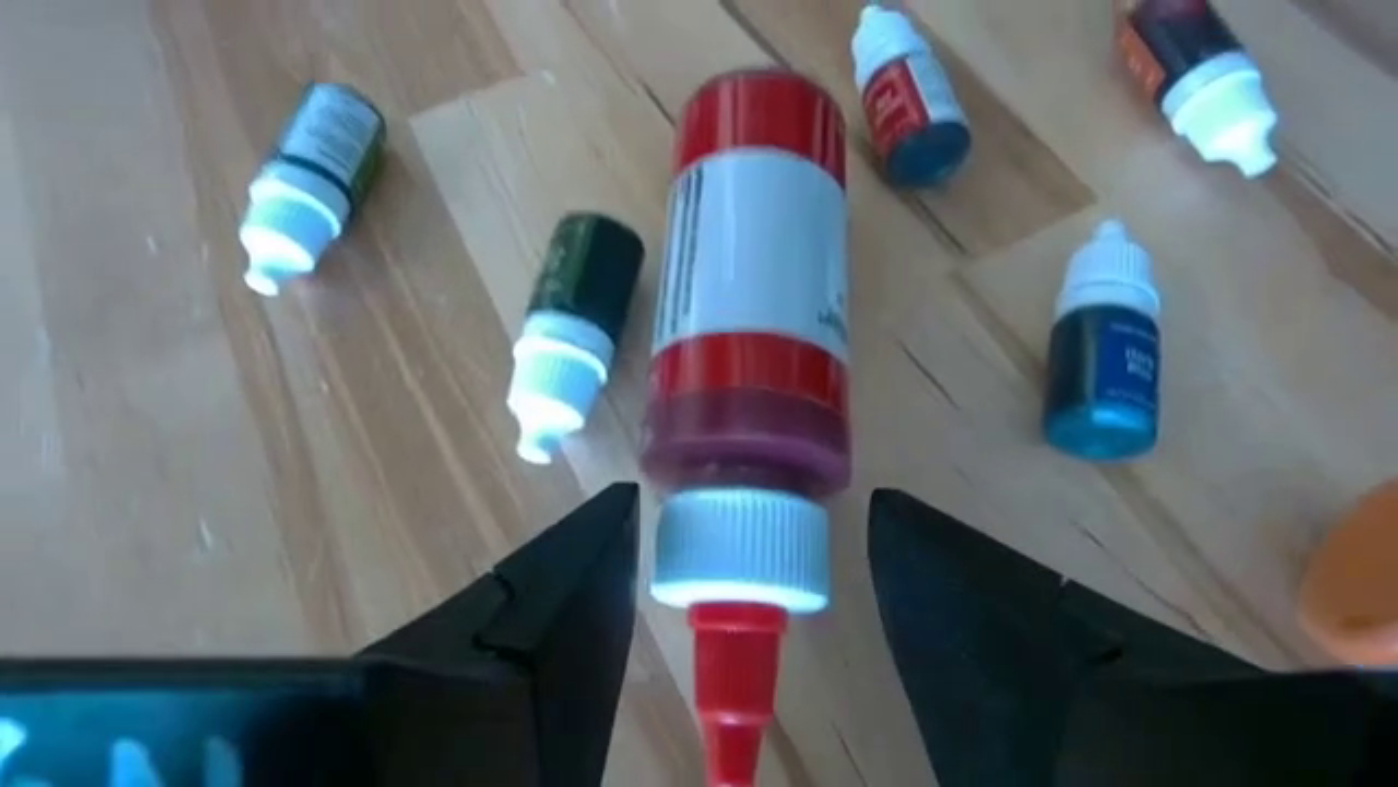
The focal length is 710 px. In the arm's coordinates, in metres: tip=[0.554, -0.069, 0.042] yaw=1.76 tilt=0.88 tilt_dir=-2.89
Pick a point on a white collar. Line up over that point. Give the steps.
White collar: pixel (739, 547)
Spot straight below the gripper: (768, 523)
Error right in the picture ≈ -0.004 m
Error up in the picture ≈ -0.009 m
Picture right, in the arm's axes = (cos(yaw), sin(yaw)) = (cos(1.76), sin(1.76)) = (-0.188, 0.982)
Picture up, in the arm's axes = (-sin(yaw), cos(yaw)) = (-0.982, -0.188)
Move = error right × picture right + error up × picture up = -0.004 × (-0.188, 0.982) + (-0.009) × (-0.982, -0.188) = (0.010, -0.002) m
Goal = tip + move = (0.554, -0.069) + (0.010, -0.002) = (0.564, -0.071) m
Distance to move = √(0.010² + (-0.002)²) = 0.010 m
Already lined up (within 0.02 m)? 0.010 < 0.02, so yes
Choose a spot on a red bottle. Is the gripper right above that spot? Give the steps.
Red bottle: pixel (754, 285)
Spot straight below the gripper: (768, 523)
Error right in the picture ≈ -0.001 m
Error up in the picture ≈ 0.029 m
Picture right, in the arm's axes = (cos(yaw), sin(yaw)) = (cos(1.76), sin(1.76)) = (-0.188, 0.982)
Picture up, in the arm's axes = (-sin(yaw), cos(yaw)) = (-0.982, -0.188)
Move = error right × picture right + error up × picture up = -0.001 × (-0.188, 0.982) + 0.029 × (-0.982, -0.188) = (-0.028, -0.006) m
Goal = tip + move = (0.554, -0.069) + (-0.028, -0.006) = (0.526, -0.075) m
Distance to move = √((-0.028)² + (-0.006)²) = 0.029 m
Lined up (within 0.02 m)? 0.029 ≥ 0.02, so no
